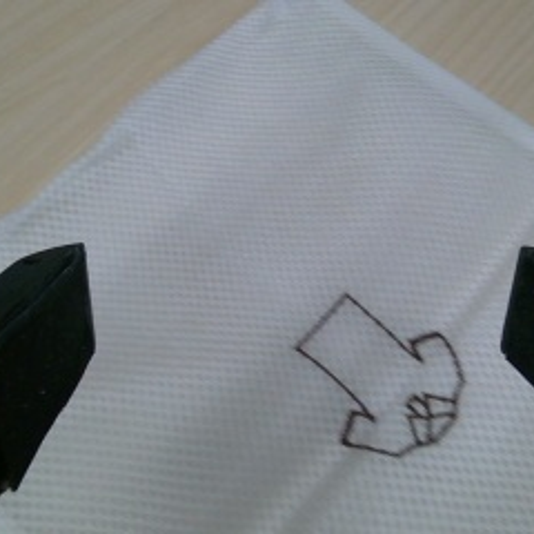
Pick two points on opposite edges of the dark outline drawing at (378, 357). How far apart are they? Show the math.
Real span: about 6.9 cm
Endpoints: (346, 292), (421, 446)
Span in pixels = sqrt((421 - 346)^2 + (446 - 292)^2) = 171 px
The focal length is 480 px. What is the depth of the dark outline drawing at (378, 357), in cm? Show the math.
Distance = focal length * real span / span in pixels = 480 * 6.9 / 171 = 19.4 cm
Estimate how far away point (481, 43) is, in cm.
27.2
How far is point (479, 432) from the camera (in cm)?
19.1
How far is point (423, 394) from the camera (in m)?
0.197
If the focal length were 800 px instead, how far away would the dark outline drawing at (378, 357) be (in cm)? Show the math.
Distance = focal length * real span / span in pixels = 800 * 6.9 / 171 = 32.3 cm
